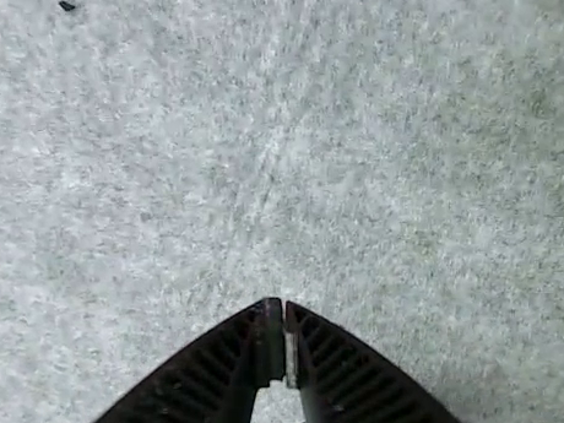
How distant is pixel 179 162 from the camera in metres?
0.225

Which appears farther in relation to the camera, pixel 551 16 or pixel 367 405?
pixel 551 16

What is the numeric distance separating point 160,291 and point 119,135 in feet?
0.228

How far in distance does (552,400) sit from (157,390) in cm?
22.1

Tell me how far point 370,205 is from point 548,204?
72 millimetres

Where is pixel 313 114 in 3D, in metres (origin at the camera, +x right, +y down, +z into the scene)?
(0.012, -0.037, 0.216)

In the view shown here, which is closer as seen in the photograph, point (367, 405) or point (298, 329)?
point (367, 405)

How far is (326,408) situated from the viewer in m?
0.095

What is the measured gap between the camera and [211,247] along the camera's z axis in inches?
9.34

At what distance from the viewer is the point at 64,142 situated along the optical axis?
22.5 centimetres

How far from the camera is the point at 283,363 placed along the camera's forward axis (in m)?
0.121

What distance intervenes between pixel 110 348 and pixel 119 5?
148mm

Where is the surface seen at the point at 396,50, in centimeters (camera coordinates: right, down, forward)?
(4.2, -5.9, 20.6)

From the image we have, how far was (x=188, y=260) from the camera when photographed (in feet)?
0.788

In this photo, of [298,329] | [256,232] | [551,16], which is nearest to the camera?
[298,329]

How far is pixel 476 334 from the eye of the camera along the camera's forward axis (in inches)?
9.62

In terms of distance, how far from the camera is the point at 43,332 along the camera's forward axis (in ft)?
0.846

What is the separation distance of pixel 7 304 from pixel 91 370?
0.048 m

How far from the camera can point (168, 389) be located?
0.099 meters

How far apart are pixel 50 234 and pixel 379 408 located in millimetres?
187

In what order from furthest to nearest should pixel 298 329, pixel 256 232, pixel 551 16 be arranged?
pixel 256 232, pixel 551 16, pixel 298 329

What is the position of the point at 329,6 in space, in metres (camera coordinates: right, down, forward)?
(0.017, -0.074, 0.203)

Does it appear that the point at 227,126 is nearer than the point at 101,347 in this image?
Yes
